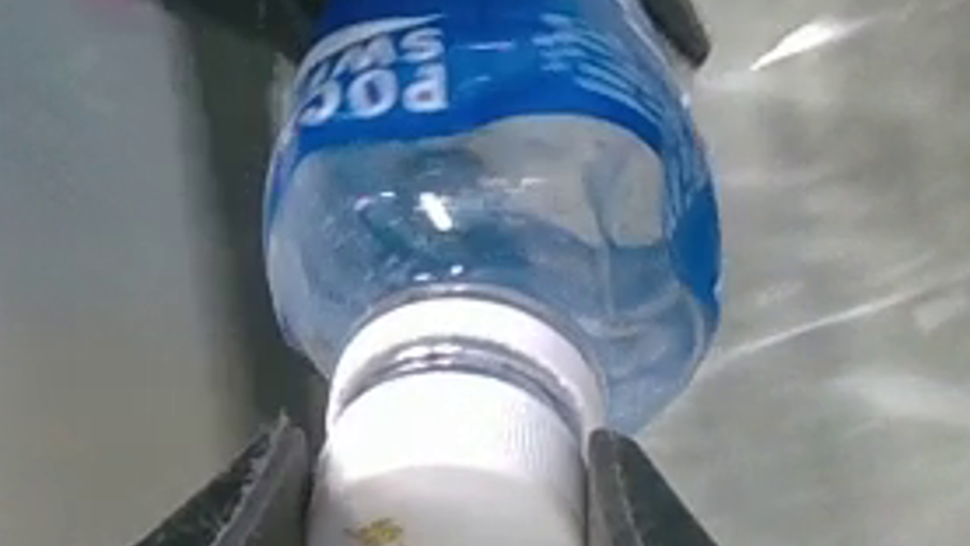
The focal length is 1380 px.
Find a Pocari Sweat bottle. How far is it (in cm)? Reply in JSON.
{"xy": [488, 183], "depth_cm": 16.7}
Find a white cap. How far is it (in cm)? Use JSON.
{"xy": [449, 481], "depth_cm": 13.7}
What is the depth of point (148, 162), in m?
0.532
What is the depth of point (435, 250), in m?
0.167
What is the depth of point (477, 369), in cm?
14.8
